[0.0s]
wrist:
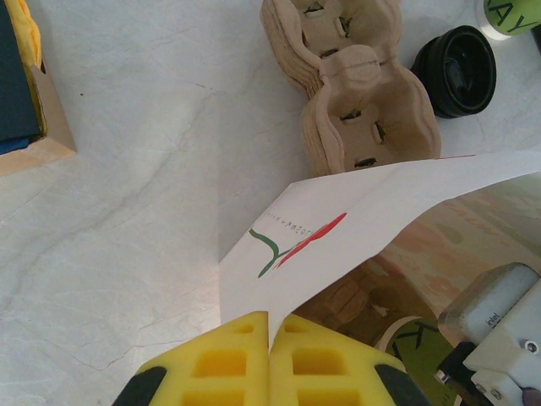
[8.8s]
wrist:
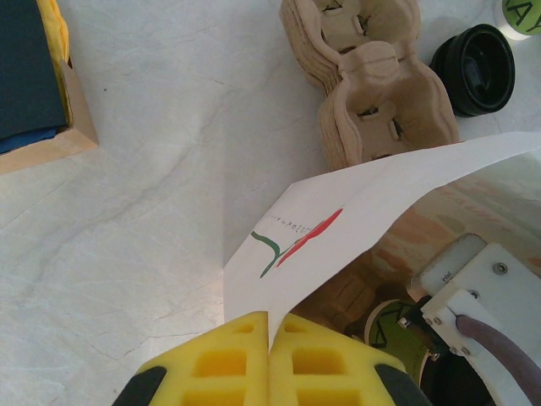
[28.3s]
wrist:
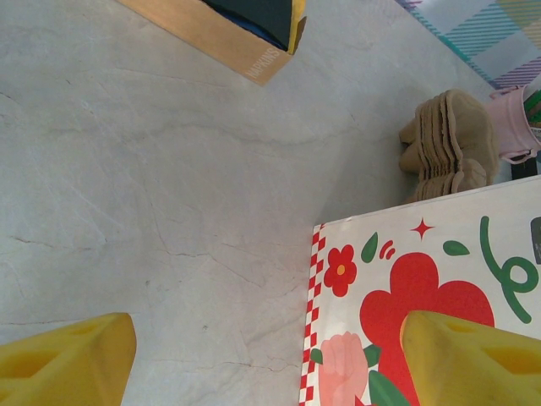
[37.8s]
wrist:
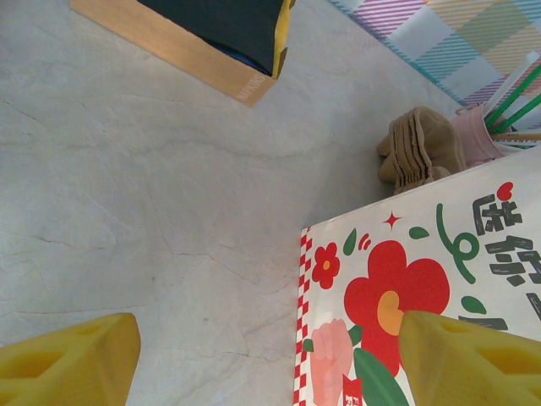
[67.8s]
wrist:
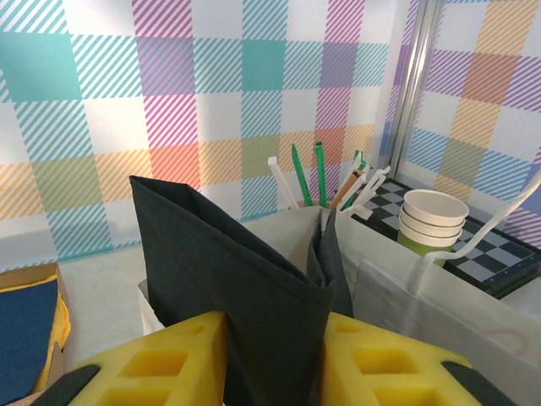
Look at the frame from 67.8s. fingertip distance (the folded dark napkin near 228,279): 2.1 centimeters
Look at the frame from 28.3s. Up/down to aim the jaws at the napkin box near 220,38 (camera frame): Up
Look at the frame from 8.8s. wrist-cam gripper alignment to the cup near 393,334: 9.6 centimeters right, then 12.7 centimeters down
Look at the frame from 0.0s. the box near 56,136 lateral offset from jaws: 17.1 centimeters left
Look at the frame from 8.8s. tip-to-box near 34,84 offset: 18.8 centimeters left, then 4.2 centimeters up, then 21.4 centimeters forward
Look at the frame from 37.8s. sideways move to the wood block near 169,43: 9.6 centimeters left
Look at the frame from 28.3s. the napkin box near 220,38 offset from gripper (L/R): 4.1 centimeters left
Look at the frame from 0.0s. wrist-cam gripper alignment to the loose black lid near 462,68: 21.5 centimeters right, then 4.8 centimeters up
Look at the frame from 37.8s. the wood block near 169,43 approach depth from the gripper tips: 29.7 centimeters
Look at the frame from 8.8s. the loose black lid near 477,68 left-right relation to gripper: Right
